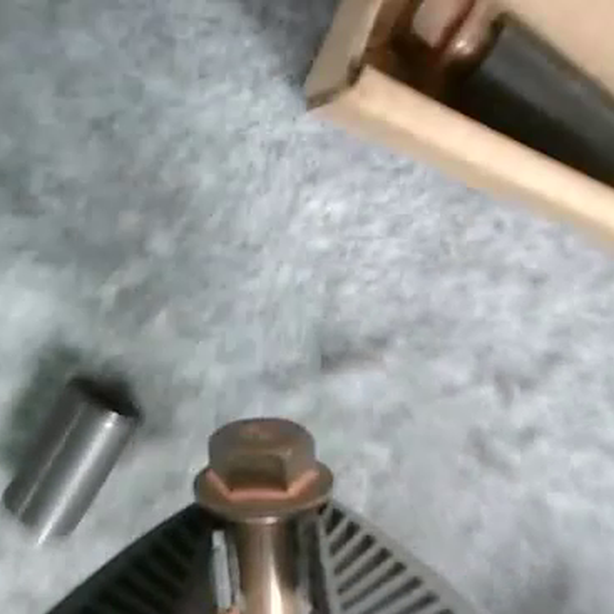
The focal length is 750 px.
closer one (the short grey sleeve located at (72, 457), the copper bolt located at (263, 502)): copper bolt
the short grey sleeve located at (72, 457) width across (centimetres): 1.7
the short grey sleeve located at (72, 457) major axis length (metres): 0.037
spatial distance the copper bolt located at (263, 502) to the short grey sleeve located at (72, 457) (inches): 2.2
